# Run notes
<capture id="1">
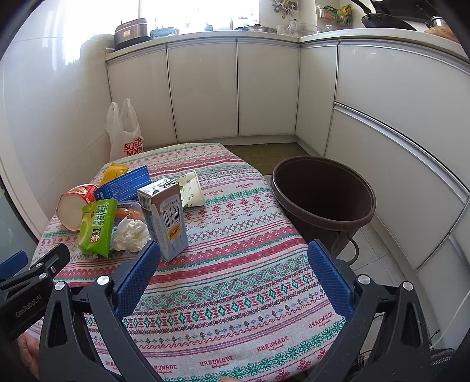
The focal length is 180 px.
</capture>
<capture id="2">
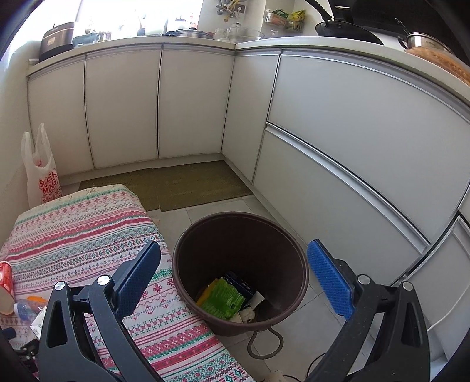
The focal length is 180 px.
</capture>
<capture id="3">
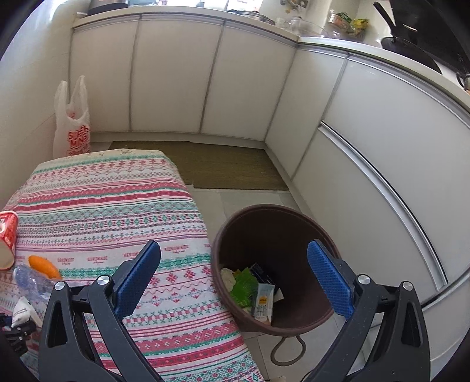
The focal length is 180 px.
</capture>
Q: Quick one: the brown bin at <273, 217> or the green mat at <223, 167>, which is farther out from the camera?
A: The green mat.
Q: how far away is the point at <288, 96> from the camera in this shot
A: 843 millimeters.
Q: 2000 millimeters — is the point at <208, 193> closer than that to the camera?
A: Yep.
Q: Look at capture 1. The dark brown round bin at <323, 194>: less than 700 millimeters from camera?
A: Yep.
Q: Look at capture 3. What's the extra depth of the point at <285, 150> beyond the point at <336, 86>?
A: 384 millimeters.
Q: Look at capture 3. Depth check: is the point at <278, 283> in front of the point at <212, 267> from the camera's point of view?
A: Nope.
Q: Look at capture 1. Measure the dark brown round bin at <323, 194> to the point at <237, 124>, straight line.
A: 798 millimeters.
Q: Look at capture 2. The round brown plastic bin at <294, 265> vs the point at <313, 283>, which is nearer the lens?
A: The round brown plastic bin at <294, 265>.
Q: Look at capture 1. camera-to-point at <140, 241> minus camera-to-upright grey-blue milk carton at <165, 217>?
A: 42 millimeters.
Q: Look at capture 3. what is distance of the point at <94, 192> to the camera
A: 316 millimeters.
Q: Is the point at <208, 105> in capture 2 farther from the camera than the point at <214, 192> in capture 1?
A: Yep.
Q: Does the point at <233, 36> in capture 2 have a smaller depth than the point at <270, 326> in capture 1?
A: Nope.
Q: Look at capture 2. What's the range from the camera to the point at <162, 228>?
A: 713 millimeters.
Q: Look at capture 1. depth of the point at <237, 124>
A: 1126 millimeters.
